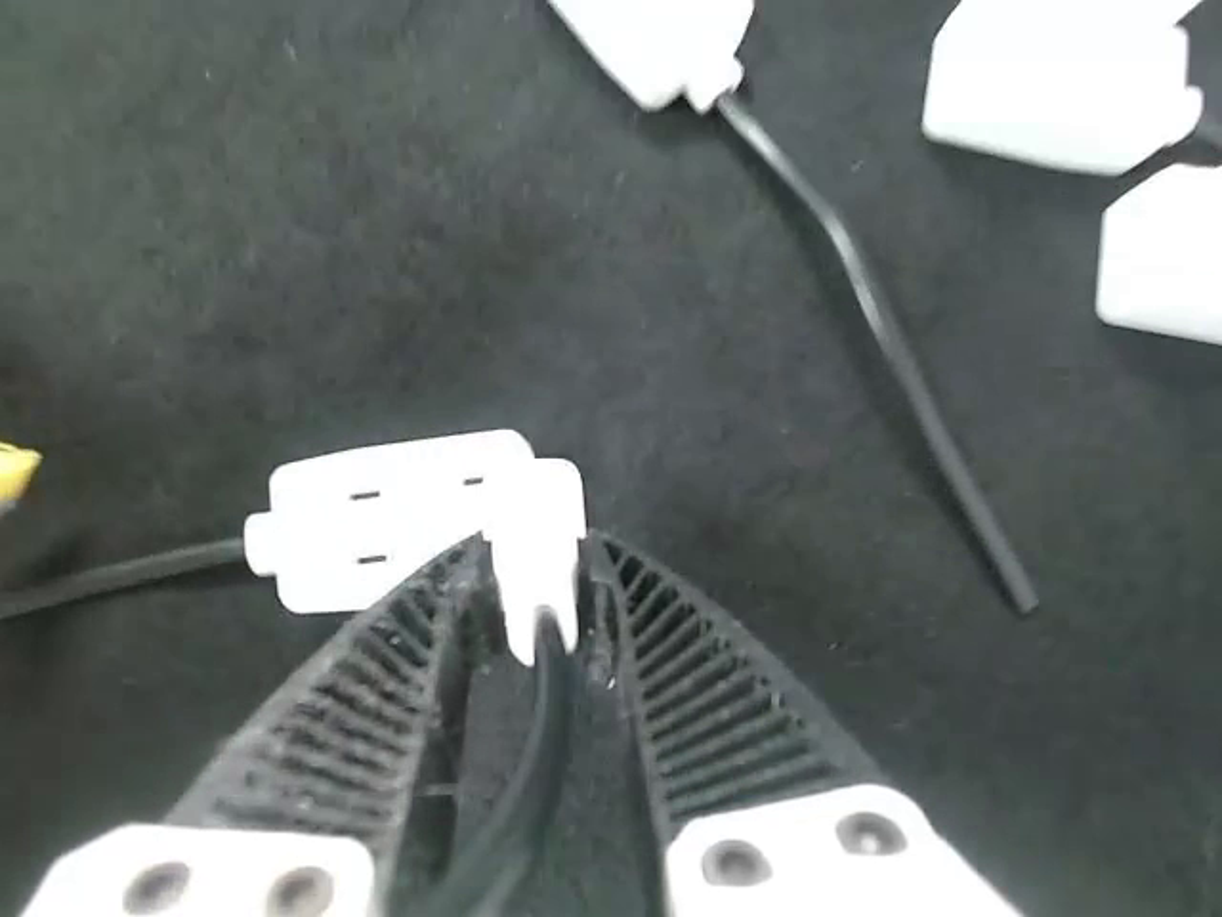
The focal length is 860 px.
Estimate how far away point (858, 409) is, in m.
0.187
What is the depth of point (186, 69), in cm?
19.6
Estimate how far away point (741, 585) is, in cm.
18.0
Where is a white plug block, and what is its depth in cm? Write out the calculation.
Pixel: (1159, 266)
Edges: (1158, 174), (1158, 333)
Apparent size = 333 - 174 = 159 px
Real size ~ 3.4 cm
Depth = focal length * real size / apparent size = 860 * 3.4 / 159 = 18.4 cm
